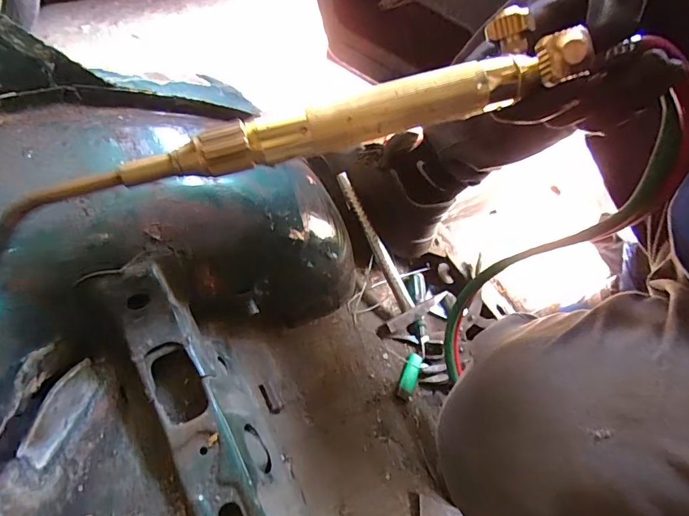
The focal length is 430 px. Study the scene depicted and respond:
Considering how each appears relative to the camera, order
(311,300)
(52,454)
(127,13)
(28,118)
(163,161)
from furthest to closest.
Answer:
(127,13)
(311,300)
(52,454)
(28,118)
(163,161)

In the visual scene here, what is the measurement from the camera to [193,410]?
1.293ft

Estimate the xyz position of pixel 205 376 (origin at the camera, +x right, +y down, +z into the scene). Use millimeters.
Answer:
(-127, 108, 385)

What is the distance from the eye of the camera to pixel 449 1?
742 millimetres

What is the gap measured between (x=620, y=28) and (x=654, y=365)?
0.177 m

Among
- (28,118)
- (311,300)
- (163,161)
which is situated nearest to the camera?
(163,161)

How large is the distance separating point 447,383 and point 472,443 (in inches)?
18.32

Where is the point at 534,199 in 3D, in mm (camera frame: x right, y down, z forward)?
(439, -136, 995)

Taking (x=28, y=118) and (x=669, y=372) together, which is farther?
(x=28, y=118)

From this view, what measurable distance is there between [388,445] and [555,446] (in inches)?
17.64

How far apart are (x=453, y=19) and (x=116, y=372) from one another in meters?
0.761

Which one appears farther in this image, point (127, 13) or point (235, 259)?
point (127, 13)

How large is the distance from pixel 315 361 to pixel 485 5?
25.46 inches

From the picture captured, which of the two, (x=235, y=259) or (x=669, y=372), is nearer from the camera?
(x=669, y=372)

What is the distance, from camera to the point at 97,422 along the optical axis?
0.372 m

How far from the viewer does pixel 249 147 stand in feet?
0.706

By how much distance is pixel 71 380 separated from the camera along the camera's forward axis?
382 millimetres

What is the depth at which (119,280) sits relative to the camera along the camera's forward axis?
33.8 centimetres

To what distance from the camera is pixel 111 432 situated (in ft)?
1.218

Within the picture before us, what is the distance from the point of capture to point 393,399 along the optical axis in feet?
2.137

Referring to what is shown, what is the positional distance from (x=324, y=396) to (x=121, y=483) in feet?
0.994

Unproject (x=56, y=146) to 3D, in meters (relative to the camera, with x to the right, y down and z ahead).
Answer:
(-0.220, -0.085, 0.320)

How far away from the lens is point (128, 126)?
14.08 inches
